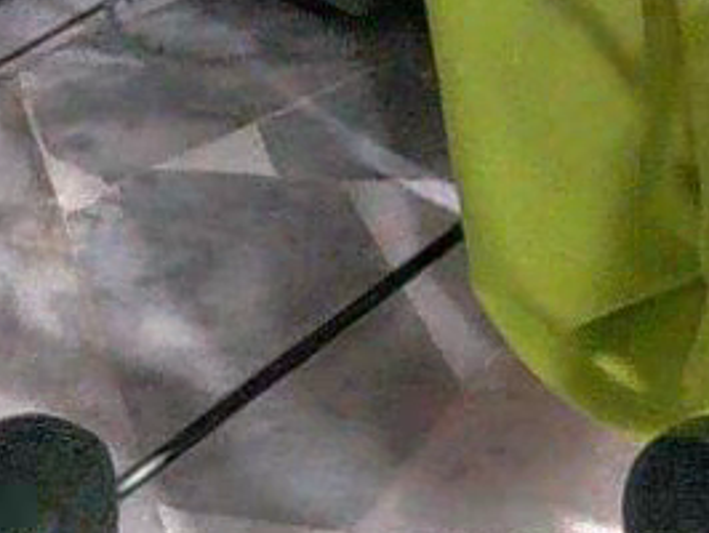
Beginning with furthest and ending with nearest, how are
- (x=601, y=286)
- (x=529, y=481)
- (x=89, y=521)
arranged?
(x=529, y=481)
(x=601, y=286)
(x=89, y=521)

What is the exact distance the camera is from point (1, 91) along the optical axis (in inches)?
50.66

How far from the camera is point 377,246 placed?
1.096m

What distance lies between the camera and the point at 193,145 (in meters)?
1.211

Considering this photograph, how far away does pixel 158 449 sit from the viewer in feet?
2.975

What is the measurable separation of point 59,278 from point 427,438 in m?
0.406

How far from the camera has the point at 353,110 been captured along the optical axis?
4.096ft

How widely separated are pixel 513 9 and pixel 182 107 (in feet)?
2.502

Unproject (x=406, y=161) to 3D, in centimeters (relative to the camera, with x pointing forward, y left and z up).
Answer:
(118.8, -5.4, 11.0)

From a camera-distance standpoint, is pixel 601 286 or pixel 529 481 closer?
pixel 601 286

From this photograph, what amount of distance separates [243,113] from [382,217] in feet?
0.763

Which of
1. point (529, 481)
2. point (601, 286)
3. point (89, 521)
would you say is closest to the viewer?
point (89, 521)

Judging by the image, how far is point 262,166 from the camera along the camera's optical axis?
46.64 inches

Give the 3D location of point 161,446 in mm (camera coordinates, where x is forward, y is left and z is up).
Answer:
(910, 166, -154)

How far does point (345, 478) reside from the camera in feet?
2.960

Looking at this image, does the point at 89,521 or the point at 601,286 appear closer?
the point at 89,521

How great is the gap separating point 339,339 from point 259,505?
19.2cm

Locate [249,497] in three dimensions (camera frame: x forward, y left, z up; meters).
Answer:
(0.890, 0.088, -0.194)

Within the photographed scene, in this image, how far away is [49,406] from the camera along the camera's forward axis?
95.7 cm

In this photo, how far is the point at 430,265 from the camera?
1.077 meters

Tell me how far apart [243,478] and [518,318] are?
334 millimetres

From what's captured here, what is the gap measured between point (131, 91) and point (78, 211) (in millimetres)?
207
